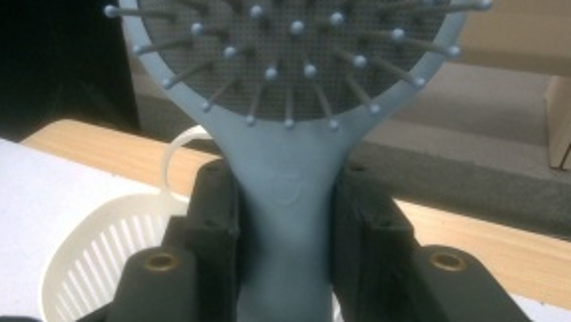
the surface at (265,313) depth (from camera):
0.1 m
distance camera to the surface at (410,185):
1.5 m
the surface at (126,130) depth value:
1.7 m
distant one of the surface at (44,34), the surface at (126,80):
The surface at (126,80)
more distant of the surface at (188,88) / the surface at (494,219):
The surface at (494,219)
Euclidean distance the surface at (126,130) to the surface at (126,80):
0.2 m
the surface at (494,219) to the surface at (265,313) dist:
1.5 m
